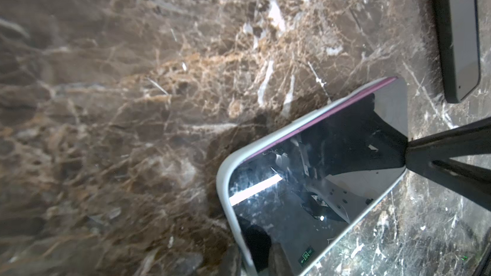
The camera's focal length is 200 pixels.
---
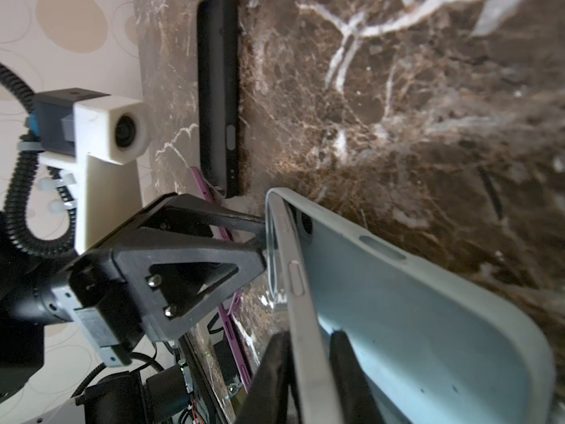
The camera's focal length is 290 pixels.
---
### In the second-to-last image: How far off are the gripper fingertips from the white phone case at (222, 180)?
39 millimetres

